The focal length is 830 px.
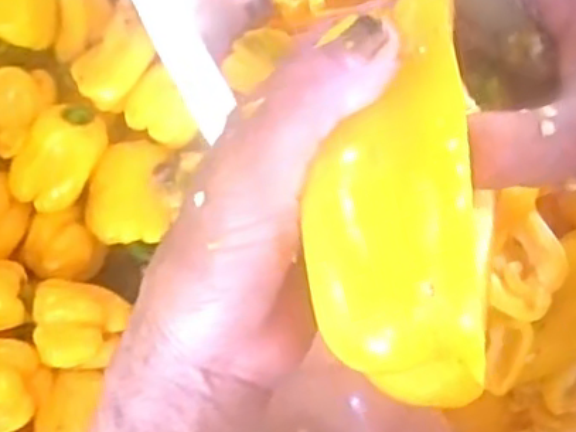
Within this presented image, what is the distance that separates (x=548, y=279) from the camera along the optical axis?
1.776 ft

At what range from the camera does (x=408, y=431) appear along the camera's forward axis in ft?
1.12

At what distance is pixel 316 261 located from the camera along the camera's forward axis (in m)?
0.22

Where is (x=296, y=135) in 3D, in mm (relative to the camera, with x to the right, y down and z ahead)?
(3, -21, 222)

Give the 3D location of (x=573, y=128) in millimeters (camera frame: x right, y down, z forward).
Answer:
(81, -25, 224)

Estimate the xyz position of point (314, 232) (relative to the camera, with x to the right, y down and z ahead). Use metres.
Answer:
(0.008, 0.005, 0.223)

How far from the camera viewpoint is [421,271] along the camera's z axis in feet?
0.67

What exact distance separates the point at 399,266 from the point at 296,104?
5.1 centimetres

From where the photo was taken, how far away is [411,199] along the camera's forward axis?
213 mm

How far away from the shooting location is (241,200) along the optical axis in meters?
0.22

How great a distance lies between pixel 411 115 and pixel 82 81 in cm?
60.8

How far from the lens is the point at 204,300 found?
0.23m

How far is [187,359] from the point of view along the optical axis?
24.2cm

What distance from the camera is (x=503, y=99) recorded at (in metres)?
0.25
